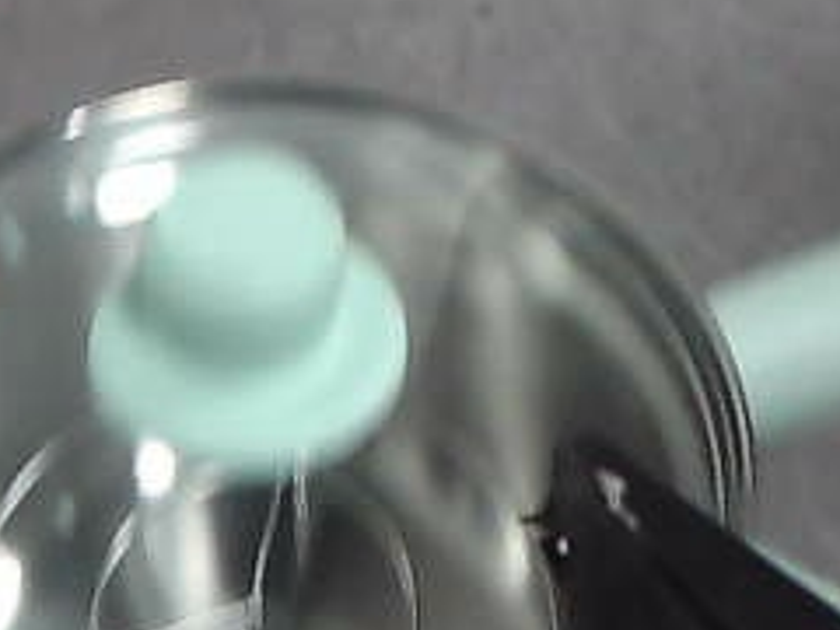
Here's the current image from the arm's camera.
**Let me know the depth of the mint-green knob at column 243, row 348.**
approximately 23.4 cm

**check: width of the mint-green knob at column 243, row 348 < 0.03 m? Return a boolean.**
false

